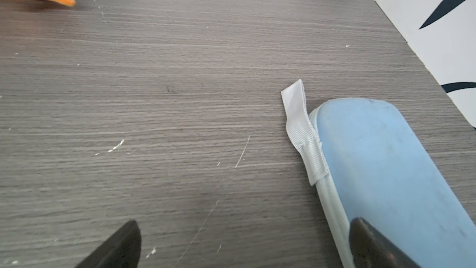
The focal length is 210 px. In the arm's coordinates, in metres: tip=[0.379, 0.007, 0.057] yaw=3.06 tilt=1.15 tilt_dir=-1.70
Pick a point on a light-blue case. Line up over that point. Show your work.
Light-blue case: at (394, 177)
Where the gripper would land: (236, 247)
Offset right in the image ≈ 0.096 m
Offset up in the image ≈ 0.031 m
Image right, in the arm's axes = (cos(yaw), sin(yaw)) = (cos(3.06), sin(3.06)) = (-0.997, 0.082)
Image up, in the arm's axes = (-sin(yaw), cos(yaw)) = (-0.082, -0.997)
Move = offset right * image right + offset up * image up = 0.096 * (-0.997, 0.082) + 0.031 * (-0.082, -0.997) = (-0.098, -0.023) m
Goal = tip + move = (0.379, 0.007) + (-0.098, -0.023) = (0.281, -0.016) m
Distance to move = sqrt((-0.098)^2 + (-0.023)^2) = 0.101 m
Lined up before moving (within 0.02 m)? 0.101 >= 0.02, so no
